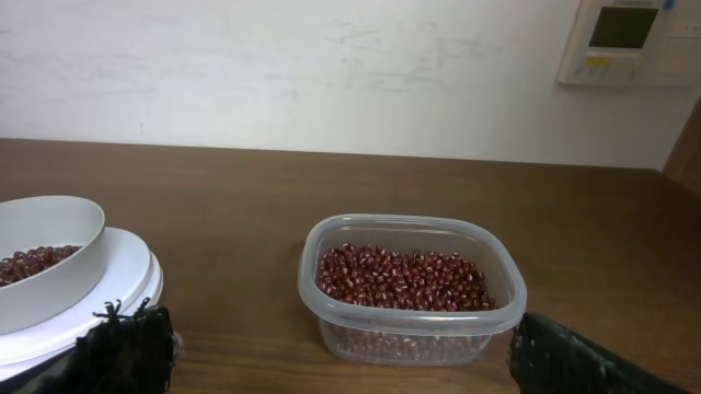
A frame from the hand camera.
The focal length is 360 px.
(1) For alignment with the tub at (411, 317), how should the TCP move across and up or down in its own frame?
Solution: right 1.5in; down 3.5in
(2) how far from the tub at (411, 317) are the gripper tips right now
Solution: about 5.4in
